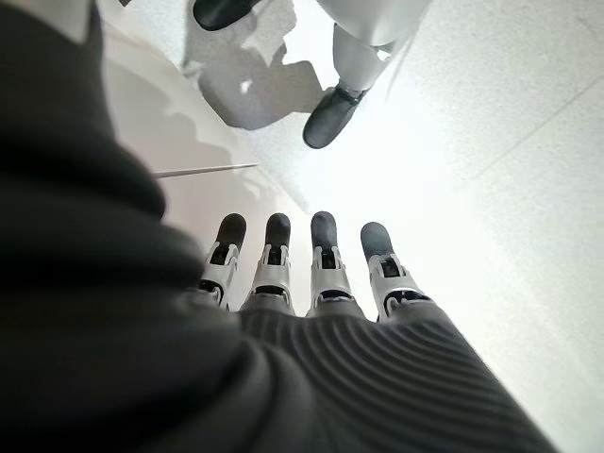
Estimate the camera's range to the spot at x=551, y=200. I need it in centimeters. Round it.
52
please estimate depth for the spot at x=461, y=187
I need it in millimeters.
534
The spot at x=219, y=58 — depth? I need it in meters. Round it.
0.53
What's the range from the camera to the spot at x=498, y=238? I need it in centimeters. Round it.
55
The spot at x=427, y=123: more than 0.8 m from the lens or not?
No
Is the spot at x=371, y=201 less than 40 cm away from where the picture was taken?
No
